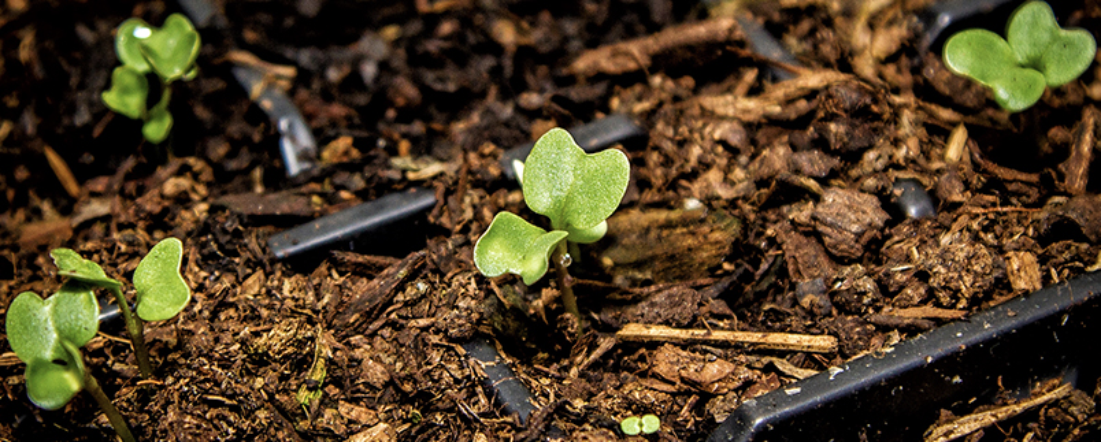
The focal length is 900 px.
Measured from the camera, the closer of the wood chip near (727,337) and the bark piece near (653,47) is the wood chip.
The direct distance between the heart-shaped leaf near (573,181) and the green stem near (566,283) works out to 1.2 cm.
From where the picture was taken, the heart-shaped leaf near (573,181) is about 8.5 cm away.
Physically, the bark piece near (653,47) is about 2.4 cm in length.
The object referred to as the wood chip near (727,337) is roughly 2.2 cm long.
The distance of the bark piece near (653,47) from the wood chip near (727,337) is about 4.6 cm.
